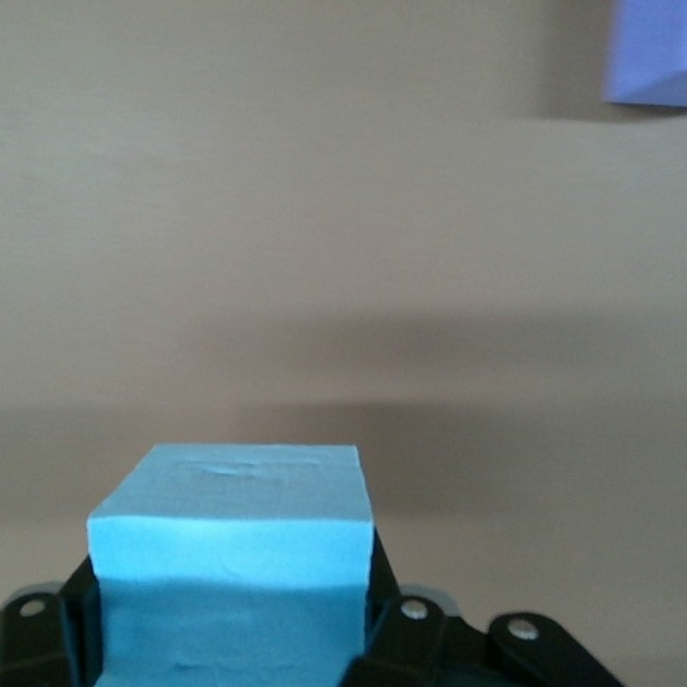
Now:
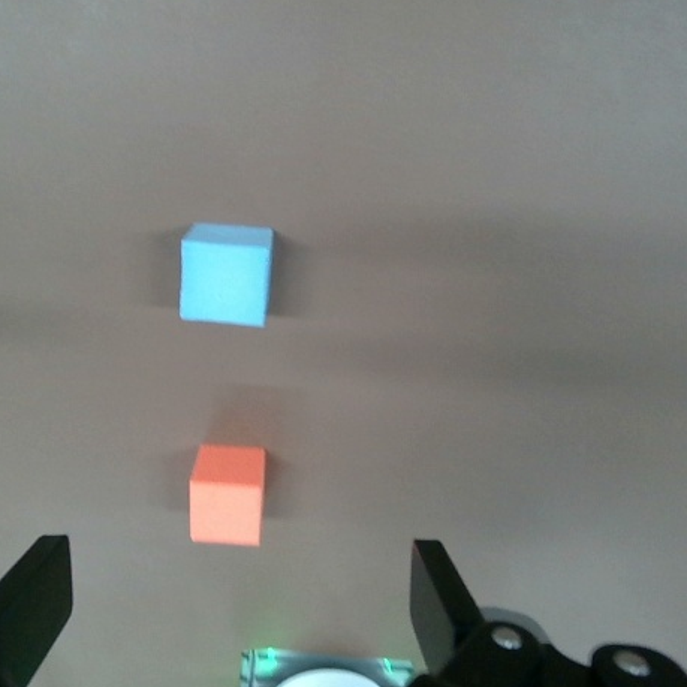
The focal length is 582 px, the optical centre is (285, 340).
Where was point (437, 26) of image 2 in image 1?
out of view
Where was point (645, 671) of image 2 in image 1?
on the gripper
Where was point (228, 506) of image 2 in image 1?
out of view
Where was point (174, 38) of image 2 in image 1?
[571, 209]
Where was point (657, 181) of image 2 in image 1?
out of view
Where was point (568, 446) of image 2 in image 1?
out of view
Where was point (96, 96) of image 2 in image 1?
[461, 289]
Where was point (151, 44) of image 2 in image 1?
[541, 218]
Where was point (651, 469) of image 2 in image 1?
out of view
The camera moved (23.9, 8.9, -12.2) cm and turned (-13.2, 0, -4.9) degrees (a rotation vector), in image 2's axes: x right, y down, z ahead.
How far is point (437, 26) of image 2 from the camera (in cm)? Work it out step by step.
In image 1: out of view, so can't triangulate
Depth ≈ 39.9 cm
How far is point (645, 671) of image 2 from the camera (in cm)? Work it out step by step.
In image 1: it moves with the camera, so can't triangulate
Depth ≈ 9.2 cm
